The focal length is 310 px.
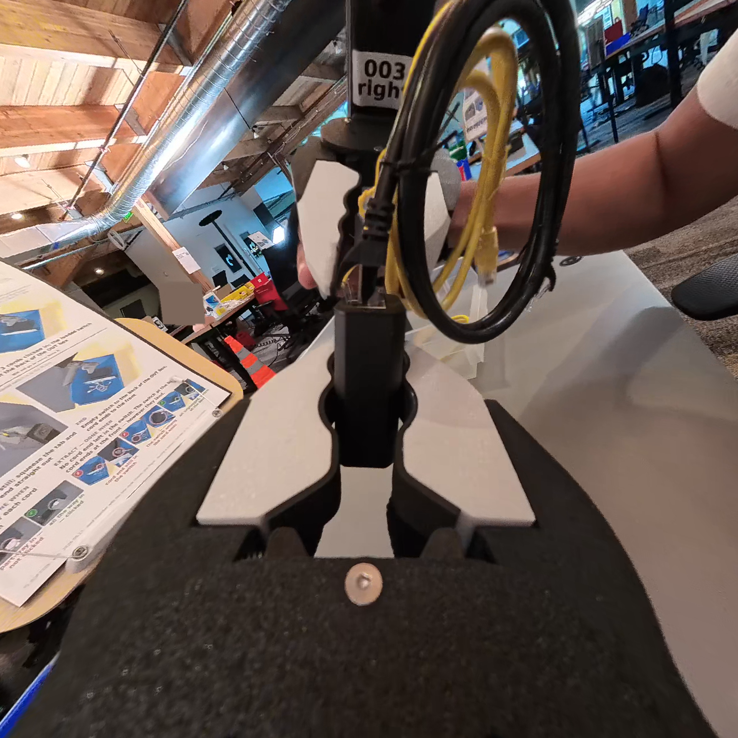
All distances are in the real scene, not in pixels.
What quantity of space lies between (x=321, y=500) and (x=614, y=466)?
0.27m

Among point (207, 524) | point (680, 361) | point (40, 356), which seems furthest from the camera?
point (40, 356)

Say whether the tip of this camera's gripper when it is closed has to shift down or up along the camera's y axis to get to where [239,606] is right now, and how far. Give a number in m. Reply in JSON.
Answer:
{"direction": "down", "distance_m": 0.045}

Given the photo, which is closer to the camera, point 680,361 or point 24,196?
point 680,361

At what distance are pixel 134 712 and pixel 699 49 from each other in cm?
550.7

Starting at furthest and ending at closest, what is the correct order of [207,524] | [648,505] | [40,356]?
[40,356] → [648,505] → [207,524]

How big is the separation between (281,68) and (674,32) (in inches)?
143.30

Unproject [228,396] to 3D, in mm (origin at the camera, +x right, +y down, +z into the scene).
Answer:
(-215, 43, 475)

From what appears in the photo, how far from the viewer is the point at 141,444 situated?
0.39 metres

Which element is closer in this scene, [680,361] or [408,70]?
[408,70]

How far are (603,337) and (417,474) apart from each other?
1.270 ft

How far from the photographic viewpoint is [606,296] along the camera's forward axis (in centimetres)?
40.5

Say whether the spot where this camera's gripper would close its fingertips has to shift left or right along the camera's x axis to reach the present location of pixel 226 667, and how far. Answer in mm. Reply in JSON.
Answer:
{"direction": "left", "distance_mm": 18}

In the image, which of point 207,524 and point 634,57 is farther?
point 634,57

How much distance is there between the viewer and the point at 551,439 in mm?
287

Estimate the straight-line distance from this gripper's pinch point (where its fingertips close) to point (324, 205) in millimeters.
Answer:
77

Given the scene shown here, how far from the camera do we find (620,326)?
1.154 ft

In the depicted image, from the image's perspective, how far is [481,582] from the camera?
49mm

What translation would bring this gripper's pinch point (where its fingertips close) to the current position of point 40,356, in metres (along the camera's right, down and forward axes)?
(-0.423, -0.006, 0.256)

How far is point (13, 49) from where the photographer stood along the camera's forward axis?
7.482ft

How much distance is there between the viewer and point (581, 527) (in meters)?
0.06

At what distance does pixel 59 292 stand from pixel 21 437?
234mm

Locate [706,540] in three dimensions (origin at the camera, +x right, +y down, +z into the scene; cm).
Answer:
(20.0, 10.2, 18.4)

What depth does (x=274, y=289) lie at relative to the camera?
2867 mm

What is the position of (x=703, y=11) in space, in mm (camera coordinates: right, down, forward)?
(2161, -2308, 1998)

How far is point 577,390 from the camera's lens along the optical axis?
1.030 ft

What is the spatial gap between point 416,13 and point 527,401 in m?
0.32
